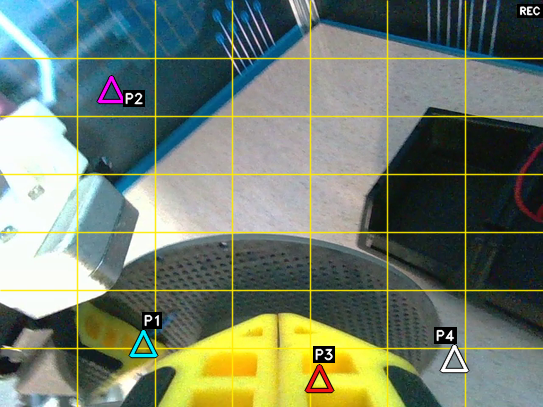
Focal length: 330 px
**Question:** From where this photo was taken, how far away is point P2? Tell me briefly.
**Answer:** Maybe 637 millimeters.

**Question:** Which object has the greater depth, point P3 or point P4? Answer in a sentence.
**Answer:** Point P4 sits farther back.

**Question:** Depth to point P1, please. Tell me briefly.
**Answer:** Estimated at 180 millimeters.

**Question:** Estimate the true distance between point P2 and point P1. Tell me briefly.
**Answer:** Somewhere around 599 millimeters.

